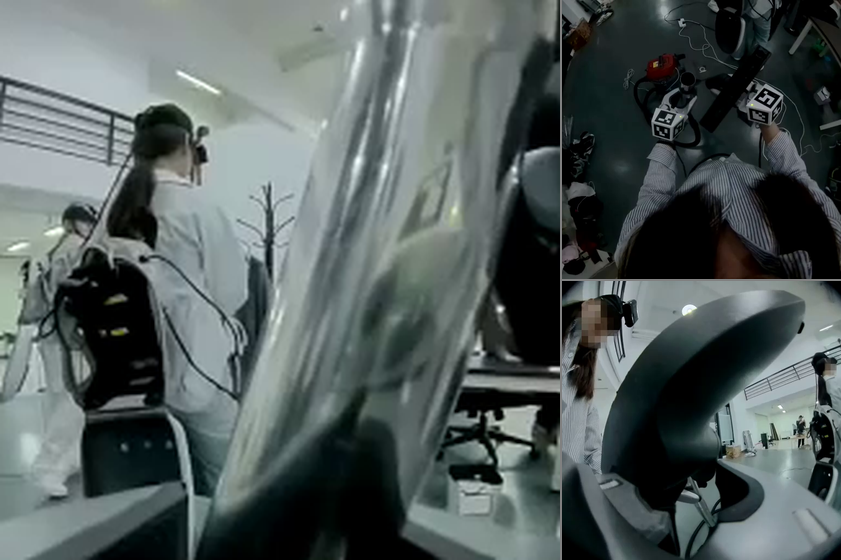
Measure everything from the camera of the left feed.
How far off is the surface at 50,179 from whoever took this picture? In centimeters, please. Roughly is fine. 419 centimeters
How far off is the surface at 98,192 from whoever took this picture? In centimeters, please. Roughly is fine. 475 centimeters
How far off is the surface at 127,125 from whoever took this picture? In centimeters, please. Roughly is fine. 532 centimeters
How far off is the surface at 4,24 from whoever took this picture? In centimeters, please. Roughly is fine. 372 centimeters
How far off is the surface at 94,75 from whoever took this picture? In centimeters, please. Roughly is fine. 490 centimeters
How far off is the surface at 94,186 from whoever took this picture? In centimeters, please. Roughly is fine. 469 centimeters
